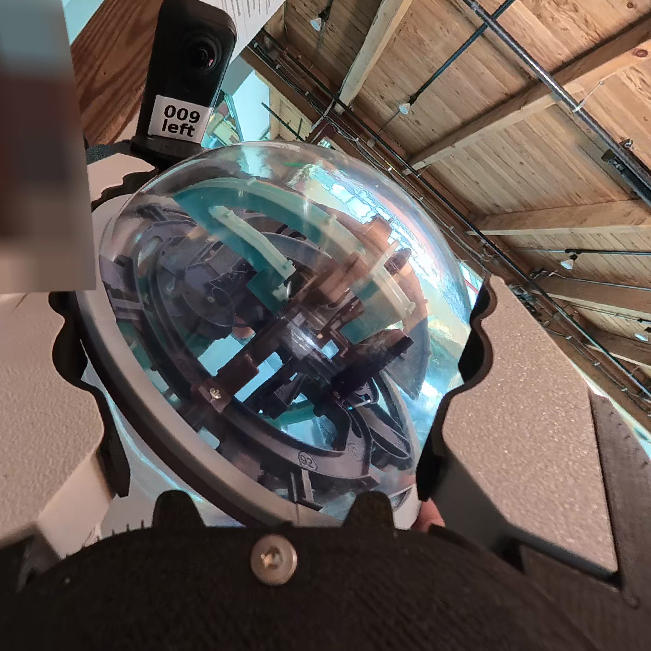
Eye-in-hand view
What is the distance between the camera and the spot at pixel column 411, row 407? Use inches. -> 5.0 inches or so.
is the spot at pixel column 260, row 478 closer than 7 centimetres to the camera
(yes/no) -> no
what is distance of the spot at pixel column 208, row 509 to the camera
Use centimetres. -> About 9.9 centimetres from the camera.
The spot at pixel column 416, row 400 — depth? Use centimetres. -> 12.7 centimetres, roughly.
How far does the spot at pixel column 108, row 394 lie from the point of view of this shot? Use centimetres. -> It's about 9.4 centimetres away.
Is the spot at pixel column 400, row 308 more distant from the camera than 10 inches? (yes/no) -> no
